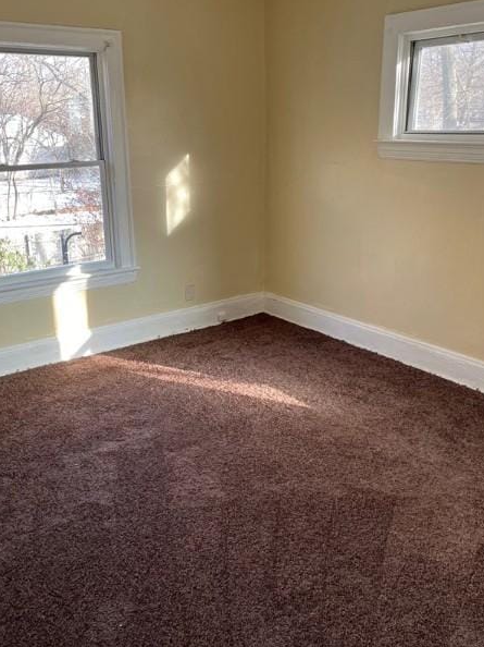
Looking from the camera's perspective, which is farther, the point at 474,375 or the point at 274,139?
the point at 274,139

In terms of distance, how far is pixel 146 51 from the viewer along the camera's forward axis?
3.58 metres

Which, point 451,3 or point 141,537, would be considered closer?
point 141,537

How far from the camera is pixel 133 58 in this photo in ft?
11.6

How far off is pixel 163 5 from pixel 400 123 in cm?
163

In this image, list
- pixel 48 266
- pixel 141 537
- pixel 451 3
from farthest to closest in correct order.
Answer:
pixel 48 266
pixel 451 3
pixel 141 537

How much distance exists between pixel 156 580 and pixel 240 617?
321 millimetres

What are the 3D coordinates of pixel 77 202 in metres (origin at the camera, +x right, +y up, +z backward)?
(-1.01, 0.75, -3.62)

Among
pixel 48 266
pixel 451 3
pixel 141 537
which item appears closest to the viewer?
pixel 141 537

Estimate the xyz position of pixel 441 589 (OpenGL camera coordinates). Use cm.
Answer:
(65, -86, -198)

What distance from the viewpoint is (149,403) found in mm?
3209

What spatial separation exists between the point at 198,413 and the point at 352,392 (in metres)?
0.86

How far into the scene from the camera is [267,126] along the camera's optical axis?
4245mm

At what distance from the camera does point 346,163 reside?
3.73 m

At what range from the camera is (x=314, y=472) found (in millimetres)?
2590

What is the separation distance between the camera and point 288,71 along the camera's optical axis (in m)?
3.95

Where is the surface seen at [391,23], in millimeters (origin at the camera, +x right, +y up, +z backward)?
(830, 1669, -3231)

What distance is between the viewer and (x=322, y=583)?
200 cm

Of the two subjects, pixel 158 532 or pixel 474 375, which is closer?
pixel 158 532

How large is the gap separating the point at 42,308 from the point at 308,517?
6.97 ft

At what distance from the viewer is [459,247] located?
3220 mm

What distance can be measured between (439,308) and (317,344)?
2.89 ft

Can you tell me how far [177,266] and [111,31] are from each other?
60.3 inches
